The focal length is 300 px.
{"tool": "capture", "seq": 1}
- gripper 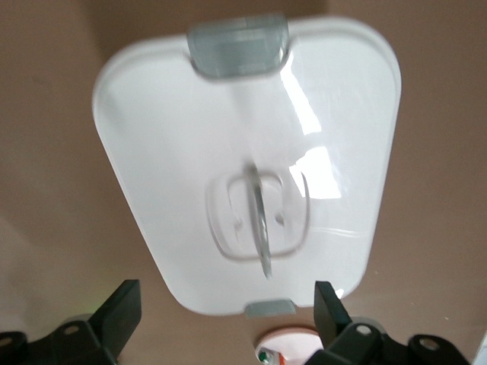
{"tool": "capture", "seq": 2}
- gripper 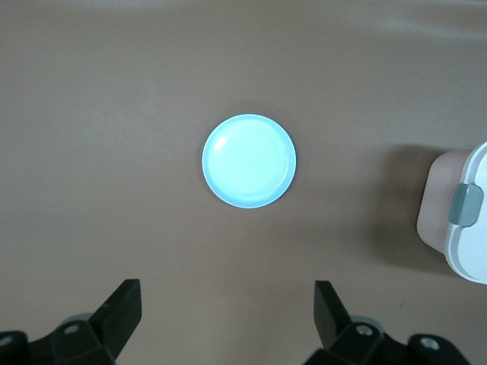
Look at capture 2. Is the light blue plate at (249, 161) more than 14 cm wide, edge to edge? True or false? True
